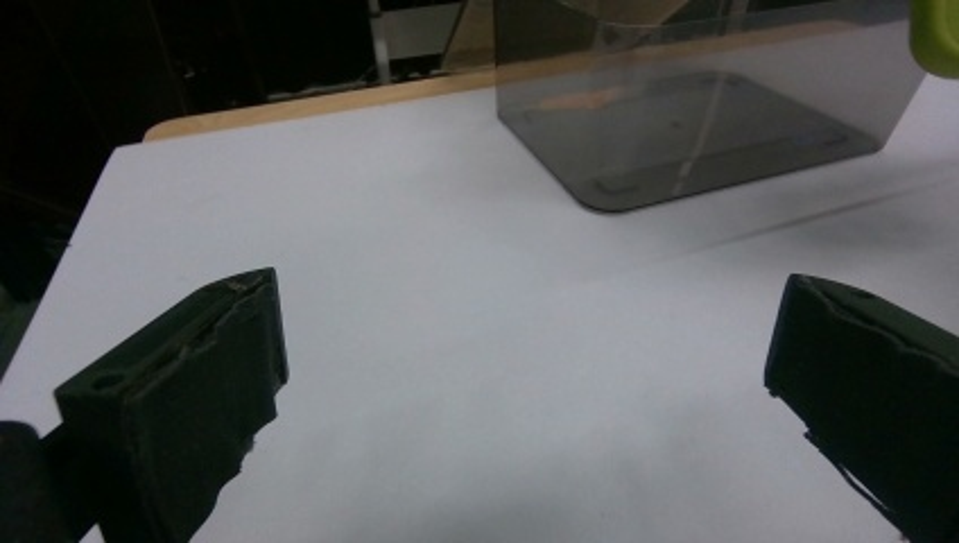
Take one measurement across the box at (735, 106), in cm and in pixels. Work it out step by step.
Physical span: about 25.3 cm
Edge pixels: (498, 106), (905, 106)
Span in the image = 905 - 498 = 407 px
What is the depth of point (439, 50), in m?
1.694
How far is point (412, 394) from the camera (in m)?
0.189
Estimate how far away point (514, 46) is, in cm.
31.1
